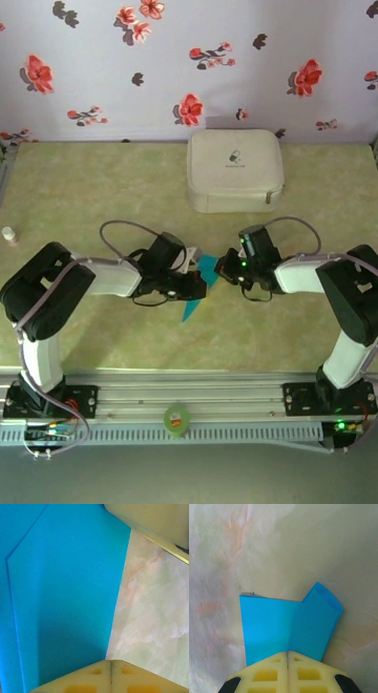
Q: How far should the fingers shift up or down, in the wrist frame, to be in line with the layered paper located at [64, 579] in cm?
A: 3.9 cm up
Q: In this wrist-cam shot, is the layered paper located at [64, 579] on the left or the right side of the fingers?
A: left
